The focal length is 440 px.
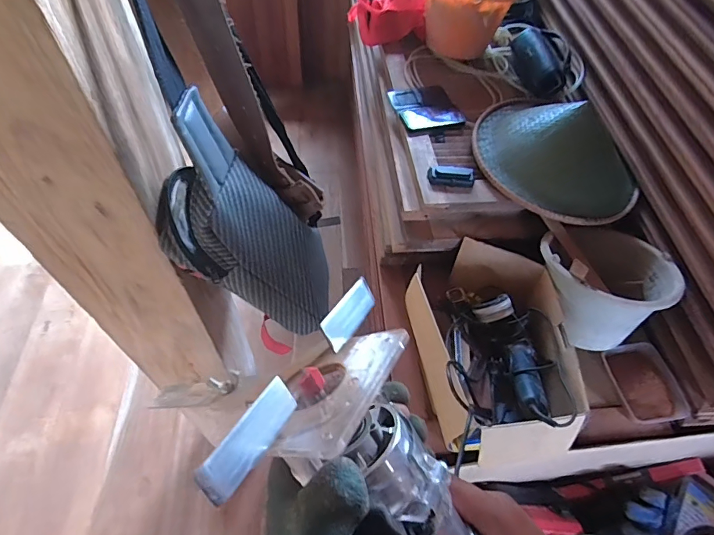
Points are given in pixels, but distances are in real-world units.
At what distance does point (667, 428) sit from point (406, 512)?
100.4cm

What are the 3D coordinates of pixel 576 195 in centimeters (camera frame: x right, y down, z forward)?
(52.5, -17.3, 104.9)

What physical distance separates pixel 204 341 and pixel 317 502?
20.76 inches

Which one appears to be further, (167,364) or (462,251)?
(462,251)

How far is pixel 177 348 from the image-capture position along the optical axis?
715 mm

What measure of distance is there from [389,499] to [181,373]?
64.6 centimetres

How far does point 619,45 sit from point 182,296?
1.31 m

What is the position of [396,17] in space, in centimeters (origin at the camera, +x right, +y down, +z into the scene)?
(12.6, -79.4, 139.2)

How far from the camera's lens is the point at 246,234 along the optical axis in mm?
497

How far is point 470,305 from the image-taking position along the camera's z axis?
1.04 m

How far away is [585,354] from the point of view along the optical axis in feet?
3.38

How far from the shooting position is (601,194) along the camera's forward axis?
1.02 meters

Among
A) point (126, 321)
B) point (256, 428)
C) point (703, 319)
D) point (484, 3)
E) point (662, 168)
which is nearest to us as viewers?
point (256, 428)

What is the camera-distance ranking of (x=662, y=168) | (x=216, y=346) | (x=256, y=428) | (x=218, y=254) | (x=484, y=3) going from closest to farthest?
(x=256, y=428), (x=218, y=254), (x=216, y=346), (x=662, y=168), (x=484, y=3)

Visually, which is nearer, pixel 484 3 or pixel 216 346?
pixel 216 346

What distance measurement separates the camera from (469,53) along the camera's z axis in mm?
1369

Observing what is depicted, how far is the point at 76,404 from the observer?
132.4cm

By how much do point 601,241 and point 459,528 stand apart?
92.7cm

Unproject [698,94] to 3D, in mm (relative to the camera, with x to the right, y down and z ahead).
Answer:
(744, -377, 956)

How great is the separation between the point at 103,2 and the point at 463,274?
88.7cm

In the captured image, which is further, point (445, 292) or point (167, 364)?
point (445, 292)

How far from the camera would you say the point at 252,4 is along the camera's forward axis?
7.289ft

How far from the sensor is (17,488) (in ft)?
3.80
